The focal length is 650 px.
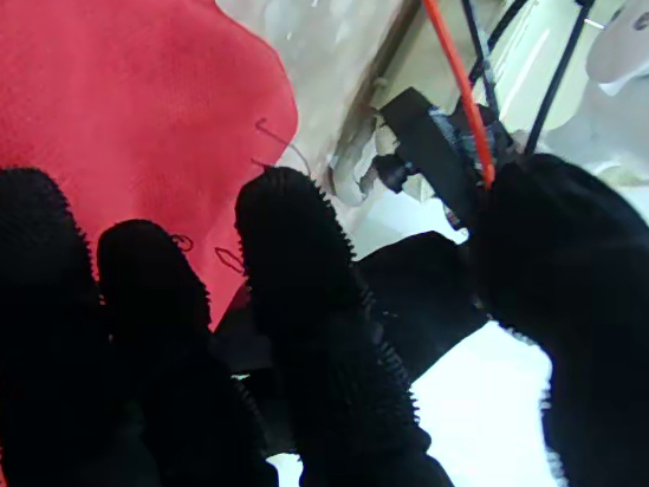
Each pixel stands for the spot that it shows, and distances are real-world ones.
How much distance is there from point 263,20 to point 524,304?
0.870ft

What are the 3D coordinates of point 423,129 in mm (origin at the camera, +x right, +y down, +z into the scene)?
(38, -44, 265)

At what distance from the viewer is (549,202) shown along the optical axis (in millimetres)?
75

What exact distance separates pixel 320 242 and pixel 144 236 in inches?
1.33

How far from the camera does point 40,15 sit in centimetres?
15.4

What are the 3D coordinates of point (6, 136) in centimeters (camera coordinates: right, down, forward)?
(-8.0, -2.7, 15.6)

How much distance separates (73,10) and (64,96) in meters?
0.022

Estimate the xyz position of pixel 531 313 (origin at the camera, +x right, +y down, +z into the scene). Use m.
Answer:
(0.022, 0.008, 0.071)

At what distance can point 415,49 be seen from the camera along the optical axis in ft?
1.677

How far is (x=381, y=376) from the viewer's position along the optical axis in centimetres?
10.4

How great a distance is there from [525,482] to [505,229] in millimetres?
627

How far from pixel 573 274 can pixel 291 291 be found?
48 mm

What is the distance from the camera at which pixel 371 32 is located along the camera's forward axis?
0.488m

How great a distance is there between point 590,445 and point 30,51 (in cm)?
14.9

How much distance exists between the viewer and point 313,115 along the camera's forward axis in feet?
1.476

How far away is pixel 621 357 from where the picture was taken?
62 millimetres

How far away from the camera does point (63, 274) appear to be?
0.093 metres

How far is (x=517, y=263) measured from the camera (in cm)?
7.3
